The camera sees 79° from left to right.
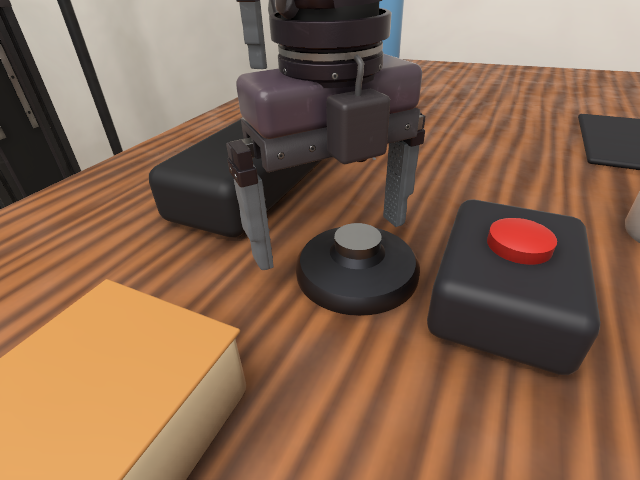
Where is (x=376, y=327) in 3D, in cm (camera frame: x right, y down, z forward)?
(3.9, 6.1, 27.0)

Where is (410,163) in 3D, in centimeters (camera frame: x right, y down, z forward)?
(6.9, -5.9, 29.7)

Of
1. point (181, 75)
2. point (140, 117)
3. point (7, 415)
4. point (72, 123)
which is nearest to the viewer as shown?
point (7, 415)

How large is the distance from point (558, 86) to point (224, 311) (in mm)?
773

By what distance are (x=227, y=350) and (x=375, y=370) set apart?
96 mm

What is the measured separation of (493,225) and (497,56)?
3.089 ft

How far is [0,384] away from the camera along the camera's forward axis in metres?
0.181

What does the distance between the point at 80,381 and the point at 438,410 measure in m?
0.185

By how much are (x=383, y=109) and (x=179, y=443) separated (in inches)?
7.85

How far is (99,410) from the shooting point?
0.556ft

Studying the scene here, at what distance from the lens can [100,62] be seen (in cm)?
160.0

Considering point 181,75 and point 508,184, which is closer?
point 508,184

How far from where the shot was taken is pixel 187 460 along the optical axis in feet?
0.613

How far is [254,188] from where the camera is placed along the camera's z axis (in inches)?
9.78

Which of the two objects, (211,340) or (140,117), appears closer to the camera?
(211,340)

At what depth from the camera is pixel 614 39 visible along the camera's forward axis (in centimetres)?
89.0

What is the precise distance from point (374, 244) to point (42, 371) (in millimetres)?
211

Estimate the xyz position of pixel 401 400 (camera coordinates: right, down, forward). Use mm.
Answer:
(47, 93, 224)

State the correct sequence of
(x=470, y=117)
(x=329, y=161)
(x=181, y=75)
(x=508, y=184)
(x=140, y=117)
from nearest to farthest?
1. (x=508, y=184)
2. (x=329, y=161)
3. (x=470, y=117)
4. (x=181, y=75)
5. (x=140, y=117)

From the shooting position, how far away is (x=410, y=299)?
29.1cm

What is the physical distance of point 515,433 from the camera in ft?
0.679

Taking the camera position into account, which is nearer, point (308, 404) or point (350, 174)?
point (308, 404)

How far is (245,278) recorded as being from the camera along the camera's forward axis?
0.316m
